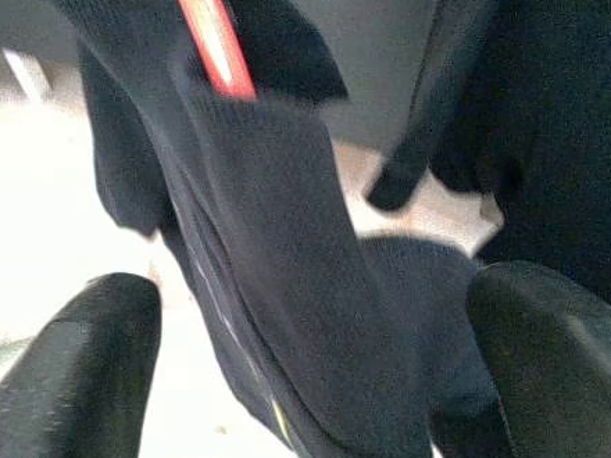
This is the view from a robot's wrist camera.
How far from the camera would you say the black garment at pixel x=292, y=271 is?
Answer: 0.090 m
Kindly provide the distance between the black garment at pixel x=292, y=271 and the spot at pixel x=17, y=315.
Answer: 0.922 m
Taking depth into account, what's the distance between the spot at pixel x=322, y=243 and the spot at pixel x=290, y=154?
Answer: 0.015 m
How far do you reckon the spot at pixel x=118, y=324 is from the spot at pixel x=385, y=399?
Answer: 0.053 m
